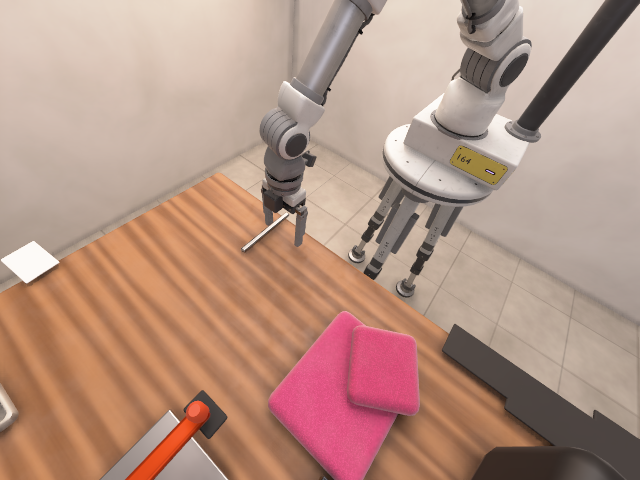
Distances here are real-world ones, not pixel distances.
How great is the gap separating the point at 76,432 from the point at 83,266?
0.31m

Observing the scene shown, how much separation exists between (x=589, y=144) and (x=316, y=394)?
154.1 cm

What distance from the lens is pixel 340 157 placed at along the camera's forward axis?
2093 millimetres

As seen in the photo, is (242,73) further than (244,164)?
No

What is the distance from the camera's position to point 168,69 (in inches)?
50.42

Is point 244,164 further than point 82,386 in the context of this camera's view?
Yes

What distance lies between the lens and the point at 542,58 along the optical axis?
112.1 centimetres

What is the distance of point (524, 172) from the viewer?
4.593 feet

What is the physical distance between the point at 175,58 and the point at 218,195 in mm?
1000

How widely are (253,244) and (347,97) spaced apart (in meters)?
1.50

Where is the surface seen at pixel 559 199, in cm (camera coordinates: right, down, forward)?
(120.5, -20.4, 137.5)

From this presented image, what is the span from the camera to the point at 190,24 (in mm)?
1249

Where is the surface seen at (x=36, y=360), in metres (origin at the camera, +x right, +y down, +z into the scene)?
(-0.472, 0.201, 0.455)

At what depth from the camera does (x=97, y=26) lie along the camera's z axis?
1.01m

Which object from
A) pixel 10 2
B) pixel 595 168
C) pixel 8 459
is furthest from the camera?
pixel 595 168

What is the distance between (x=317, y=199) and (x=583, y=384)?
5.360ft

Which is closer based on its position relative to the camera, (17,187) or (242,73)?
(17,187)

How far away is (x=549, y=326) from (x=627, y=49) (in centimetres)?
122.1

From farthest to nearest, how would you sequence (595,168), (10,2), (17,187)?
(595,168) → (17,187) → (10,2)

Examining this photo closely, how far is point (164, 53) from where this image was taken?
1.23 m

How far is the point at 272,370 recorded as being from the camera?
488 millimetres

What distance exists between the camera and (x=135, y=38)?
1.12 meters

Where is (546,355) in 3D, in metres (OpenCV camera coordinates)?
(1.100, 0.561, 1.327)
